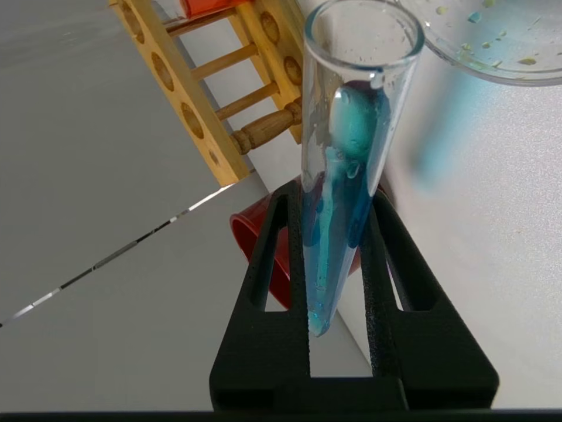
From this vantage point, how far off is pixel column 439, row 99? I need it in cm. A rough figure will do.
Approximately 18 cm.
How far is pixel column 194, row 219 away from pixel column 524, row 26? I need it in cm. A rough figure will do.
Approximately 36 cm.
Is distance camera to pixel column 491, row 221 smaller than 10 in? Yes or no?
Yes.
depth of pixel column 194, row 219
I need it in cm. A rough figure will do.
Approximately 43 cm.
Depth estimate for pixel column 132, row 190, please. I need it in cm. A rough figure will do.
Approximately 40 cm.
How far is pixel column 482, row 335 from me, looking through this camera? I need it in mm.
Approximately 256 mm.
